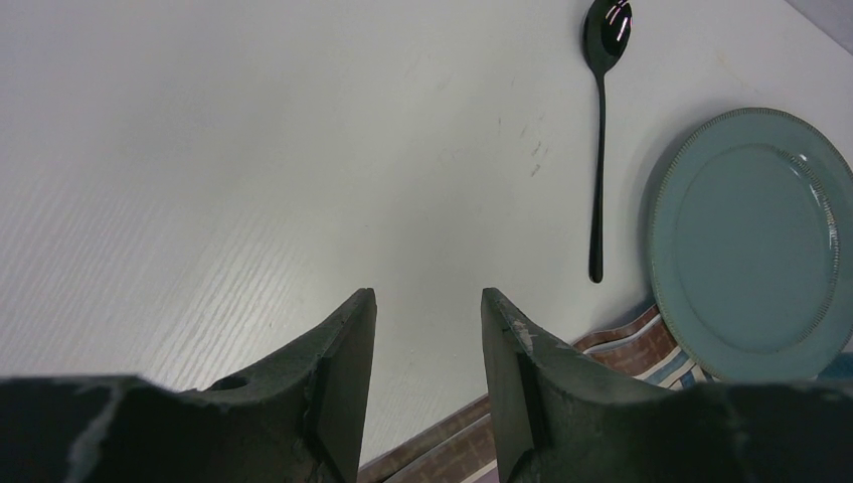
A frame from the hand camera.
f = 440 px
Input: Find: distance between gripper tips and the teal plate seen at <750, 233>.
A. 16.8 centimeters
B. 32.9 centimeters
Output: B. 32.9 centimeters
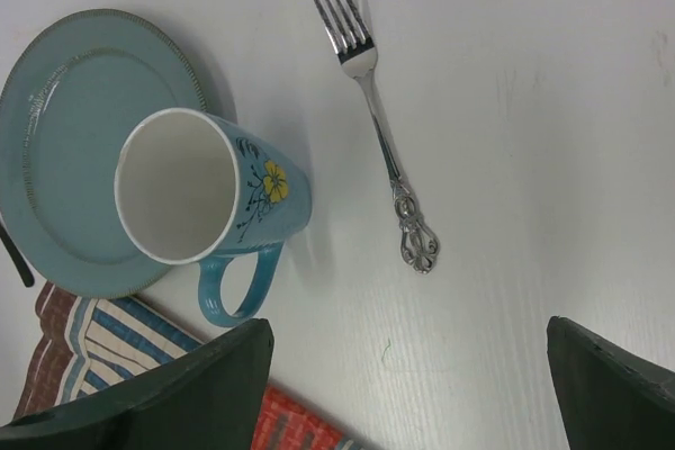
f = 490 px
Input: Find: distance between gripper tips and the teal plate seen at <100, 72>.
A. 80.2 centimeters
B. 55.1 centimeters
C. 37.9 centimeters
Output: C. 37.9 centimeters
